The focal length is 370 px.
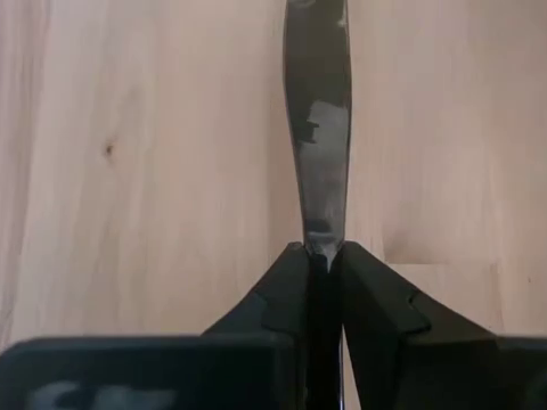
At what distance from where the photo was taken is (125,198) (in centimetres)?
14.8

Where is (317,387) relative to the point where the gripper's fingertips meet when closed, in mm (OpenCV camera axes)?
(-4, 27, -17)

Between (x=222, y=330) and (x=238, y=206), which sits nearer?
(x=222, y=330)

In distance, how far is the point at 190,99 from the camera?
0.157 m

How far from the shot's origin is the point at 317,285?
0.096m

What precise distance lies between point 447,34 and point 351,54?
0.048 meters

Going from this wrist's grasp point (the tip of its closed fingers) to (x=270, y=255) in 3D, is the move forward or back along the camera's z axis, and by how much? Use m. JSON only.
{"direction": "forward", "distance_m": 0.037}

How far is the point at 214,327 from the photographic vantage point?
0.062m

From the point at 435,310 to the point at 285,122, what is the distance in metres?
0.109

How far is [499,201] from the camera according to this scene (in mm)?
154

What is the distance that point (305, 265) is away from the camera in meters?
0.090

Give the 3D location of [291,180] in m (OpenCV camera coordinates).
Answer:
(0.007, -0.010, 0.152)

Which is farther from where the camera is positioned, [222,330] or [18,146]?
[18,146]

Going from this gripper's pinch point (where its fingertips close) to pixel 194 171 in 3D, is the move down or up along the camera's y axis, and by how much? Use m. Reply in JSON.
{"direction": "up", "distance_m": 0.032}

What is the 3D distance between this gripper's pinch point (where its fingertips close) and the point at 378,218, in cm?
5.2

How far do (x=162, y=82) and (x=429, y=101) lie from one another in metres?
0.117

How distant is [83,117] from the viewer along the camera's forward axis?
0.154 meters

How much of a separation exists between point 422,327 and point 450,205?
4.21 inches

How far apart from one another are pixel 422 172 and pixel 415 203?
14mm

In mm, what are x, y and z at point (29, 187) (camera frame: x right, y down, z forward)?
(-96, -7, 148)

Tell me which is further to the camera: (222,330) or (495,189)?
(495,189)

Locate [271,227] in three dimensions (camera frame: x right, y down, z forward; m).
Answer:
(0.000, 0.009, 0.148)

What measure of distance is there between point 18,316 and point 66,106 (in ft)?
0.276

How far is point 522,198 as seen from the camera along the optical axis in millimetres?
154

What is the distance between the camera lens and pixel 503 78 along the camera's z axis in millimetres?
165
